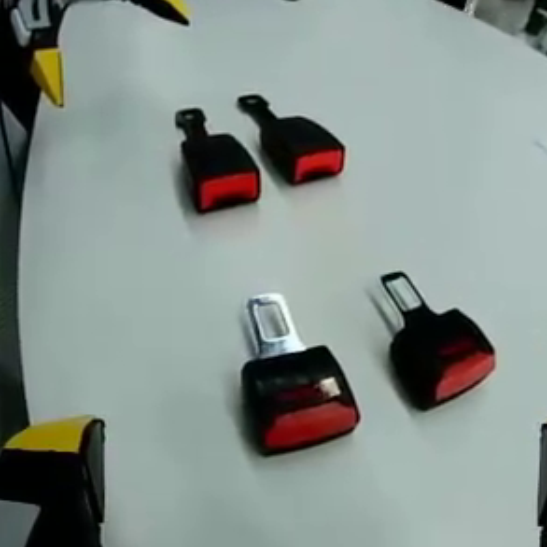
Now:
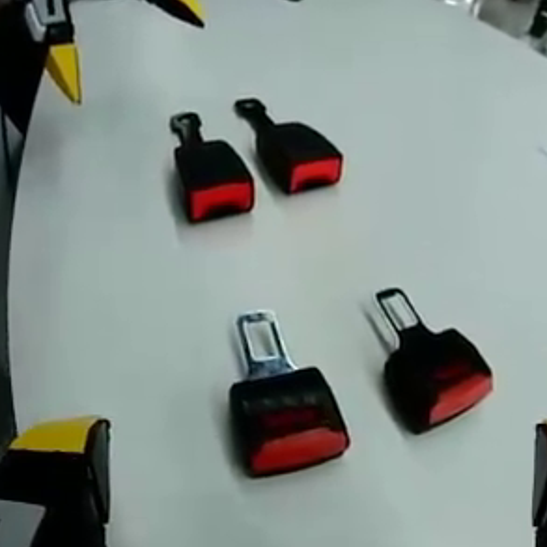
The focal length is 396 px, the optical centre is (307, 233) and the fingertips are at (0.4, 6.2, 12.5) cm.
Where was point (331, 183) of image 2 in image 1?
[334, 174]
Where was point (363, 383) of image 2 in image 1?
[369, 363]
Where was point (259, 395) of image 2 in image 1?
[271, 374]
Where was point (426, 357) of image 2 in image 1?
[431, 336]
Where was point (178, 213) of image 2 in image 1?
[186, 204]
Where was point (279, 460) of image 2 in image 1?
[291, 436]
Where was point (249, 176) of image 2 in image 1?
[254, 167]
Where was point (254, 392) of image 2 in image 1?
[266, 371]
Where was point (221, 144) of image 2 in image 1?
[226, 138]
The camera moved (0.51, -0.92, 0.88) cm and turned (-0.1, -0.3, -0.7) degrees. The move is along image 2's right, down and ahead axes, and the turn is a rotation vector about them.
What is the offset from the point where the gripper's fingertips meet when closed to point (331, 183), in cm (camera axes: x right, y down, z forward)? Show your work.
Same point in image 1: (334, 174)
Lens distortion: small
Without the rotation = (334, 174) rotated by (0.1, 0.3, 0.7) degrees = (337, 174)
Shift in y = 174 - 183 = -9 px, too small to triangulate
Estimated depth ≈ 32.8 cm
Right of the camera = (x - centre x) * depth / focal length = (331 - 307) * 32.8 / 396 = 2.0 cm
Down from the camera = (y - centre y) * depth / focal length = (183 - 233) * 32.8 / 396 = -4.1 cm
Offset = (right, down, depth) - fingertips = (2.0, -4.1, 32.8) - (0.4, 6.2, 12.5) = (1.6, -10.3, 20.3) cm
Between the fingers? no
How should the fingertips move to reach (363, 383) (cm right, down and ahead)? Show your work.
Same point in image 1: (369, 363)
Lens distortion: too large to triangulate
Estimated depth ≈ 21.7 cm
Right of the camera ≈ 3.2 cm
Down from the camera ≈ 8.7 cm
Offset = (right, down, depth) - fingertips = (3.2, 8.7, 21.7) - (0.4, 6.2, 12.5) = (2.8, 2.5, 9.2) cm
Between the fingers? no
